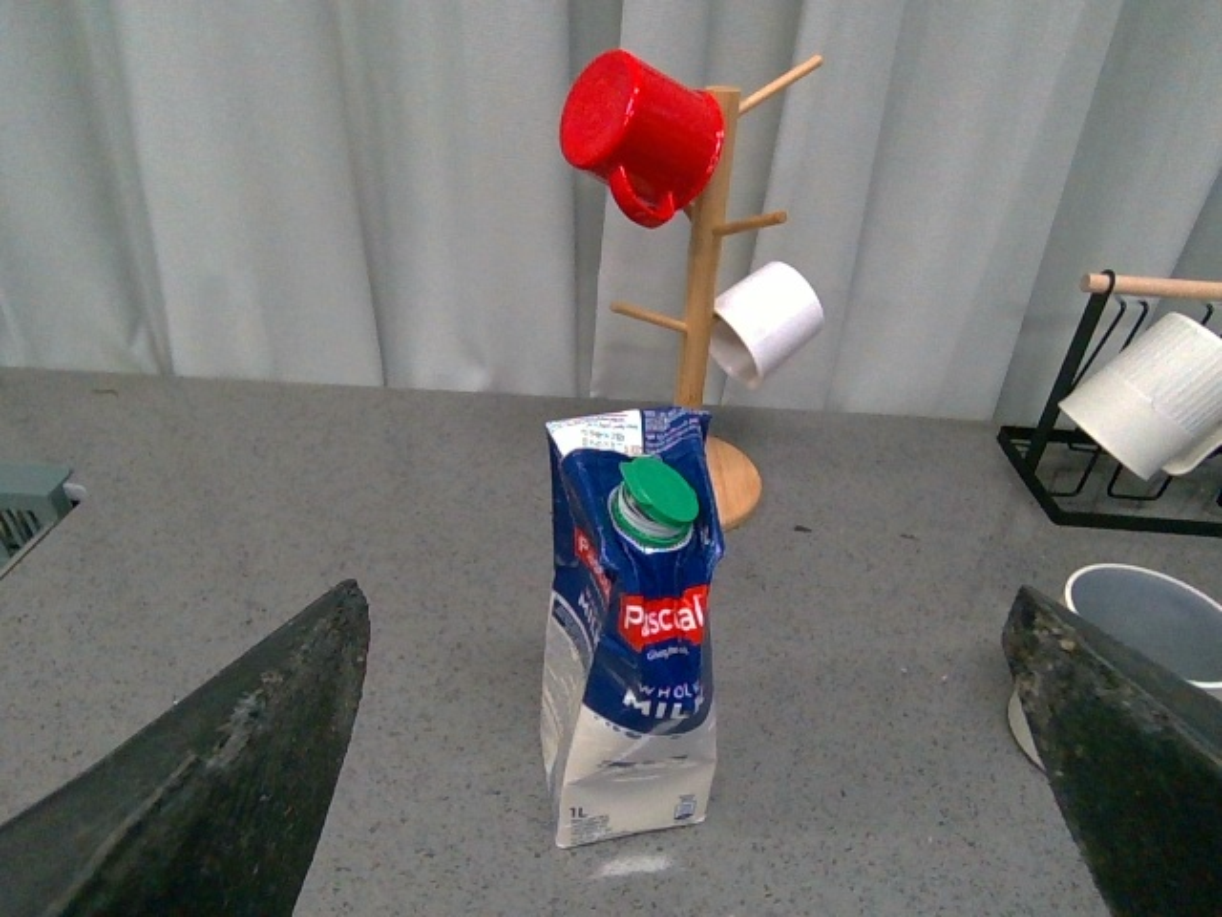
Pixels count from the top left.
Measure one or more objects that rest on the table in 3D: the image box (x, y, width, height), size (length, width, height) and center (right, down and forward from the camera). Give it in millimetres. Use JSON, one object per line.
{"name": "blue milk carton", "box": [540, 407, 184, 441], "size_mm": [82, 71, 203], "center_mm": [10, 90, 323]}

